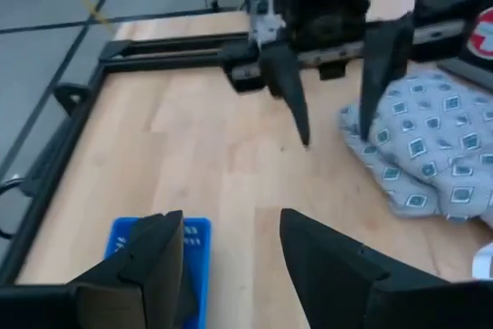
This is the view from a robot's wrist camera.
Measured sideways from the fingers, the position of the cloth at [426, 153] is 22.7 centimetres right.
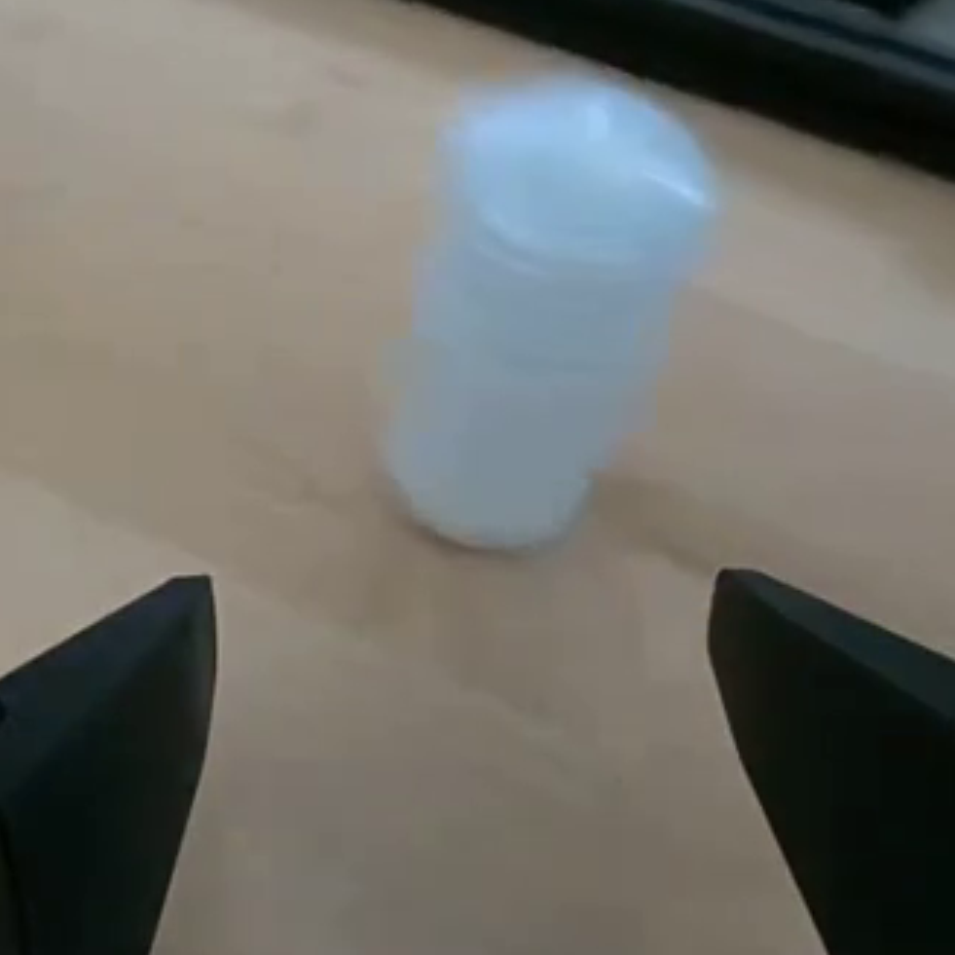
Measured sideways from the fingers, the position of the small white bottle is 1.1 centimetres right.
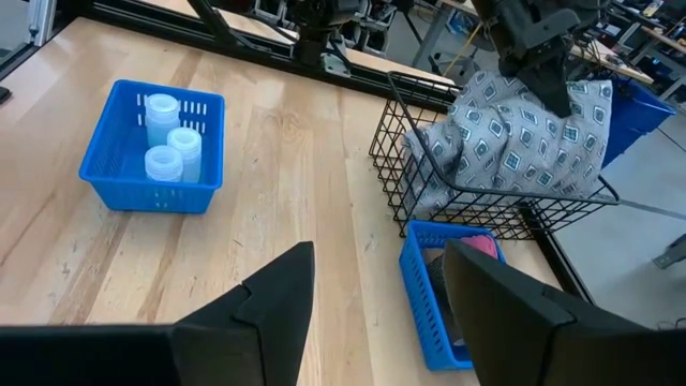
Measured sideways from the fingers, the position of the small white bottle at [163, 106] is 20.4 centimetres left.
